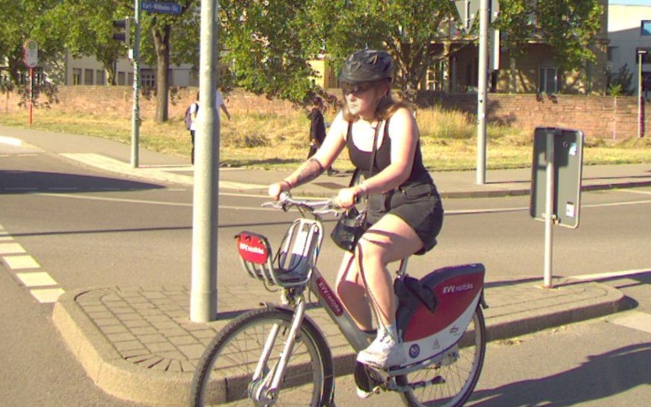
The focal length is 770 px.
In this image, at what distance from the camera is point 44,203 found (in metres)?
10.4

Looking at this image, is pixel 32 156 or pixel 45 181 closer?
pixel 45 181

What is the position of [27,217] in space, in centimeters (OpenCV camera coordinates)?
(-367, 18, 929)

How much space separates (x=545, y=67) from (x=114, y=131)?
1585 inches

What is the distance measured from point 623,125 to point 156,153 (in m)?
32.0

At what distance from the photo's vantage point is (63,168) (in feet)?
49.0

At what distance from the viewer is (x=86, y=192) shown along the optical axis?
1175 cm

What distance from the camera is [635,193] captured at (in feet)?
52.0

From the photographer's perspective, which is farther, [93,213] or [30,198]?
[30,198]

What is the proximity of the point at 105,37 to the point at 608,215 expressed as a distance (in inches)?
1584

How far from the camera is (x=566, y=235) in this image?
10.0m

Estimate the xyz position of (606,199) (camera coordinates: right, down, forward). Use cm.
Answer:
(524, -14, 1539)

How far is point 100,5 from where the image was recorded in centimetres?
4773

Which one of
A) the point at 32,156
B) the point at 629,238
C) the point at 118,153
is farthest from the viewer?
the point at 118,153

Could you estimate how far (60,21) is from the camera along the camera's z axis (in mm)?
49810

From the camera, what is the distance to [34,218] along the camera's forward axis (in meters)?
9.12

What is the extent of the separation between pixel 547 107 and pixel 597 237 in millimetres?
35479

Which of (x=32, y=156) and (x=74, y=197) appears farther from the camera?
(x=32, y=156)

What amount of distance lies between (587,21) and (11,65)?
4360cm

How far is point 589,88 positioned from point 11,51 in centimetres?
4410

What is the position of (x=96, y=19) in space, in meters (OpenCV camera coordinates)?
(-14.60, -11.12, 46.97)

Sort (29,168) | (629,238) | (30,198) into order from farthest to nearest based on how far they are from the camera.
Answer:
1. (29,168)
2. (30,198)
3. (629,238)

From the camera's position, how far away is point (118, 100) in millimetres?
53154
